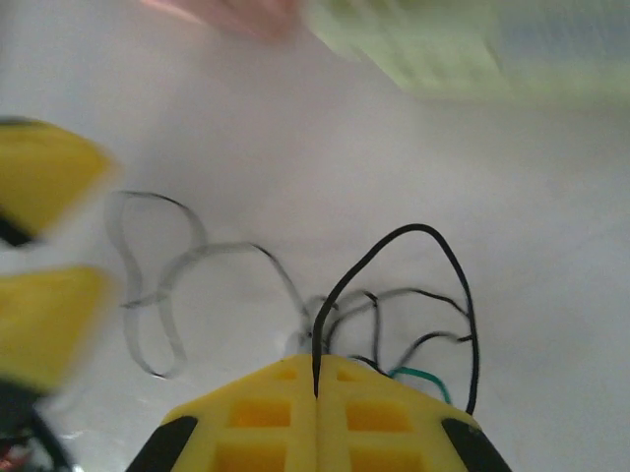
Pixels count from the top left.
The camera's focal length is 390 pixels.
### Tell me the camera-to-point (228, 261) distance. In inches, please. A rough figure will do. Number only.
10

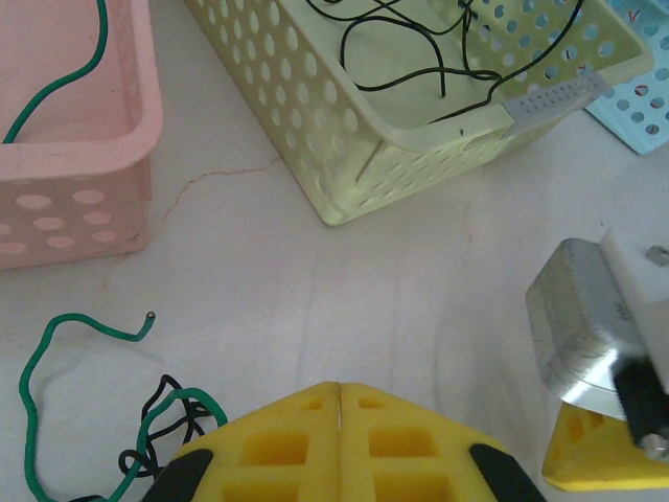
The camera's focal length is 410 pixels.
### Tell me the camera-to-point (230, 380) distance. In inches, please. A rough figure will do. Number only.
7

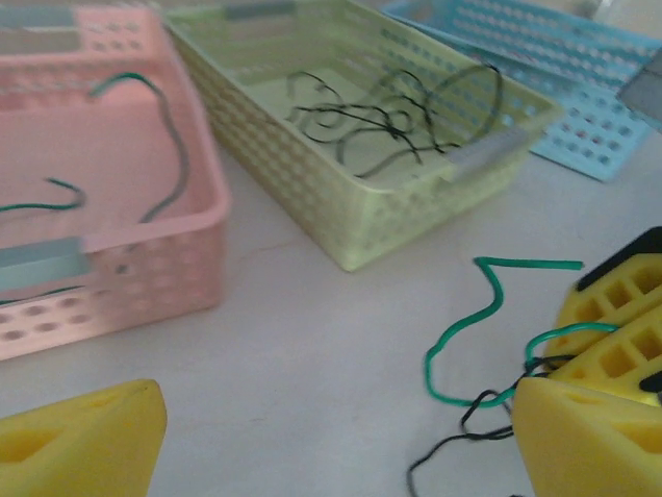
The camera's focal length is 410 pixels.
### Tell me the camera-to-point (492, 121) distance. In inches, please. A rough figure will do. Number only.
14

